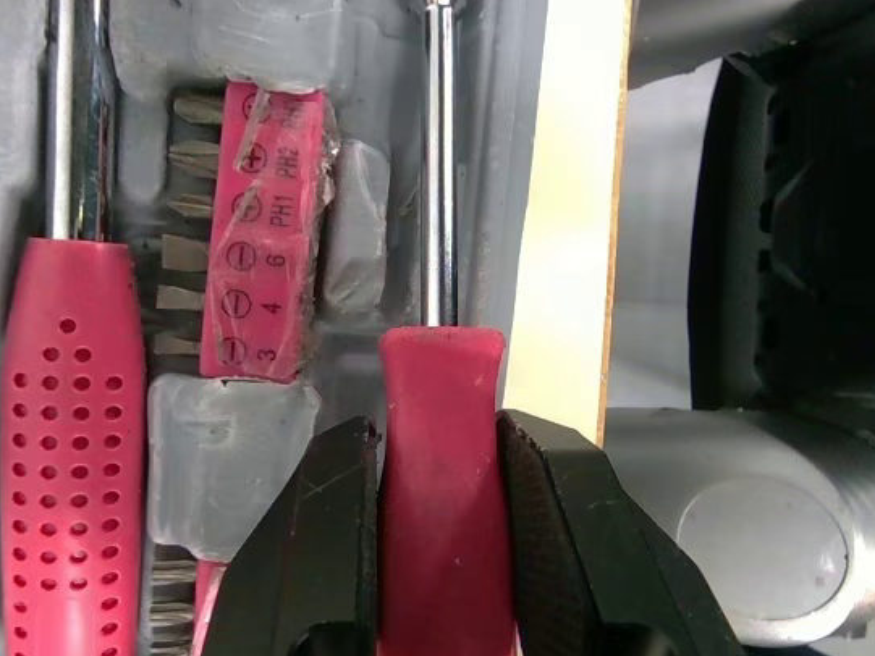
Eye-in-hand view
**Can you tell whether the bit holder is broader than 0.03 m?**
No.

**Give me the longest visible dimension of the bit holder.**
It's 0.046 m long.

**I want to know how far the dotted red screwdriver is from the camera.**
Maybe 0.096 m.

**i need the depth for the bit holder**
The depth is 0.103 m.

